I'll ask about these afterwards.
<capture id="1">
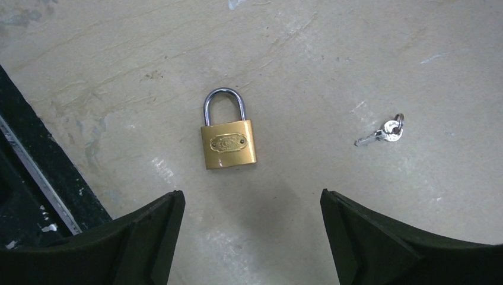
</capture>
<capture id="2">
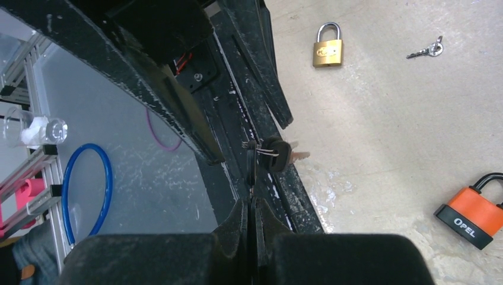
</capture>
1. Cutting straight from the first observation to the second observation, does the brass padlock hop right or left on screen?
Right.
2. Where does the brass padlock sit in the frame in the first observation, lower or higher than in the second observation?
Lower.
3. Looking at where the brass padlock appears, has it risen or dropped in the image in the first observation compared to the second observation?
Dropped.
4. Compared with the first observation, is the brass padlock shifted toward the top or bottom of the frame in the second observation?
Top.
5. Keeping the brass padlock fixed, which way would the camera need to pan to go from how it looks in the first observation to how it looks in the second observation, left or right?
Left.
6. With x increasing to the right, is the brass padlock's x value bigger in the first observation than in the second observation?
No.
